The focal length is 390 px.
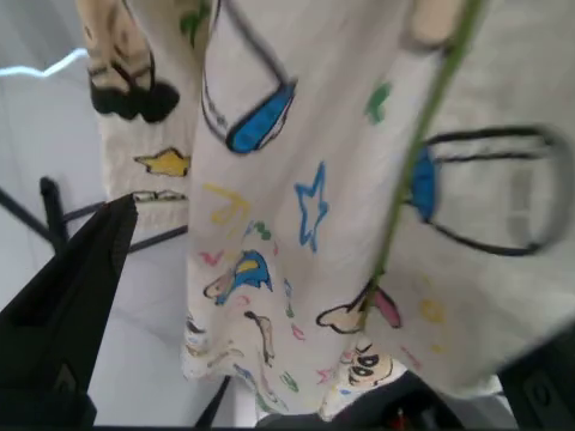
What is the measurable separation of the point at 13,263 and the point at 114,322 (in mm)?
293

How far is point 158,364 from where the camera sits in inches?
32.15

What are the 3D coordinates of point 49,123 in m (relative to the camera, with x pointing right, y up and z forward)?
(-0.675, 0.261, 1.045)

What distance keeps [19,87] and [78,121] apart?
0.732ft

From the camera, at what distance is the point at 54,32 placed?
104.0 cm

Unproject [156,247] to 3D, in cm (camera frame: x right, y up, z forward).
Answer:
(-32.1, -7.8, 92.7)

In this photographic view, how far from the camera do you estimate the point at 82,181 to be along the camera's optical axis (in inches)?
38.76

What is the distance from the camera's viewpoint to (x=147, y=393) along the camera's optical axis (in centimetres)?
79.0

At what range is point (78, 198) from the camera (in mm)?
962

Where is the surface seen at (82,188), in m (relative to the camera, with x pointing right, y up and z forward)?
(-0.539, 0.071, 0.975)

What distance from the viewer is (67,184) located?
974mm

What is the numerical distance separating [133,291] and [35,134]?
553 millimetres

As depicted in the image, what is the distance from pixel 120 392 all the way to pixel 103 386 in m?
0.039

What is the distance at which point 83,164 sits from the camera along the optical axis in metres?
1.005

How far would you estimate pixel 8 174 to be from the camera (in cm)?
96.6

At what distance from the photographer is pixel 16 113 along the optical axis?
3.423 ft

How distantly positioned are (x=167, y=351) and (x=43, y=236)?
0.368m
